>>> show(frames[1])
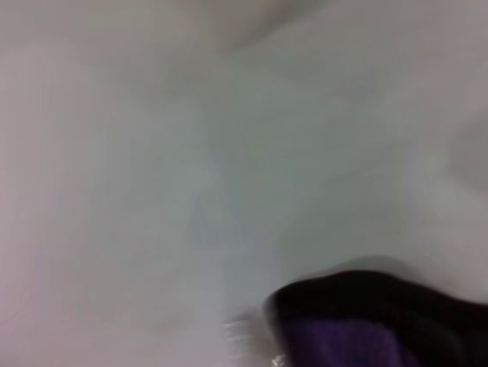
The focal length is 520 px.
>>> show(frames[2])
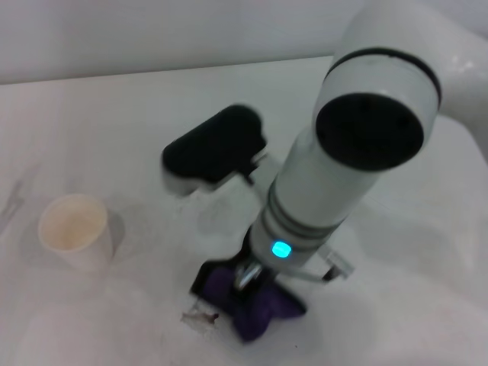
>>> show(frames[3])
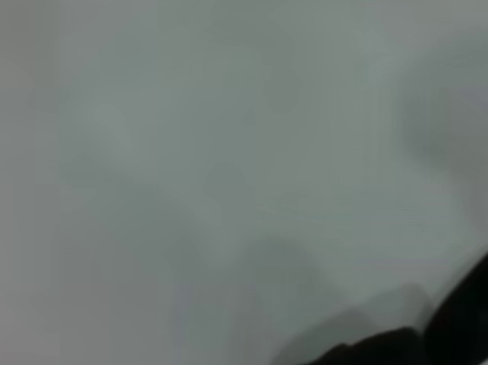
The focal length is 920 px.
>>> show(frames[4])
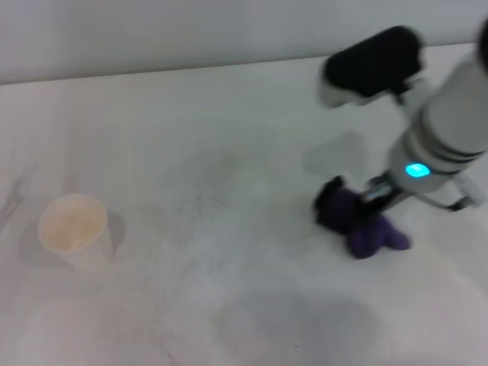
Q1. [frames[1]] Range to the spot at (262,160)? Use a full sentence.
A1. The spot at (262,160) appears at a camera distance of 23.2 centimeters.

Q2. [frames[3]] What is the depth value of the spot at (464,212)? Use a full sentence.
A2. From the look of it, the spot at (464,212) is 24.3 centimeters from the camera.

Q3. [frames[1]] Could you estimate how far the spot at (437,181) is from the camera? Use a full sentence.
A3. The spot at (437,181) lies at roughly 23.1 centimeters from the camera.

